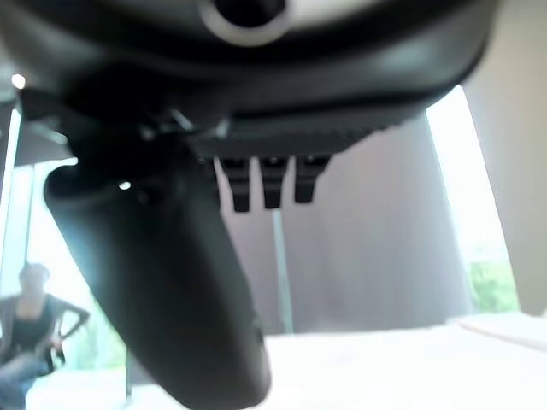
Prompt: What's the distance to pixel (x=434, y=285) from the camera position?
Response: 111.2cm

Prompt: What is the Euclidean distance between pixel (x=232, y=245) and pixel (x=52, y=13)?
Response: 6.4cm

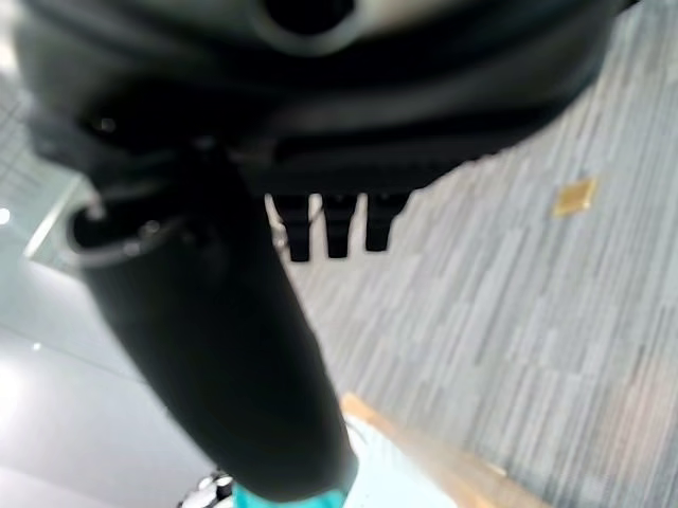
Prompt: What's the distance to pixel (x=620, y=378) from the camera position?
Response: 66.1cm

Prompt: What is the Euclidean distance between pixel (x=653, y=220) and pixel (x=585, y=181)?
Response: 28.6cm

